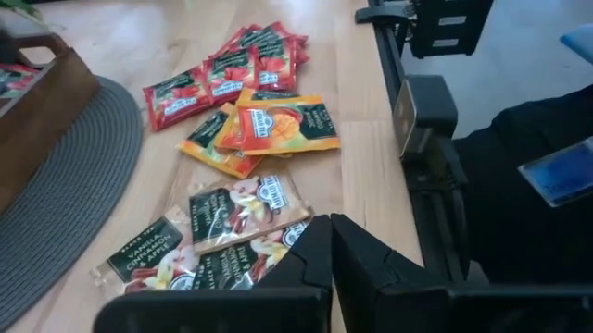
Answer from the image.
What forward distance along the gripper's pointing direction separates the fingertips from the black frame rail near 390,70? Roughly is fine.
0.21 metres.
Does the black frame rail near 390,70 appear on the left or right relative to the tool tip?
Right.
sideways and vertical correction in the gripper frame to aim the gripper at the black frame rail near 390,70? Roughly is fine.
0.08 metres to the right, then 0.05 metres up.
